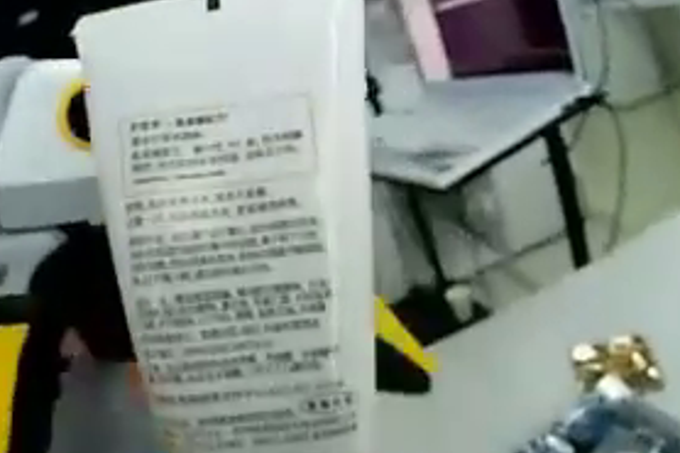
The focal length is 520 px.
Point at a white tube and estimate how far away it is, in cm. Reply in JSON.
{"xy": [228, 111], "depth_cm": 8.8}
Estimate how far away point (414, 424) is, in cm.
36.8
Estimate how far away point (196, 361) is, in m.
0.089
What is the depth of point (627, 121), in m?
2.799
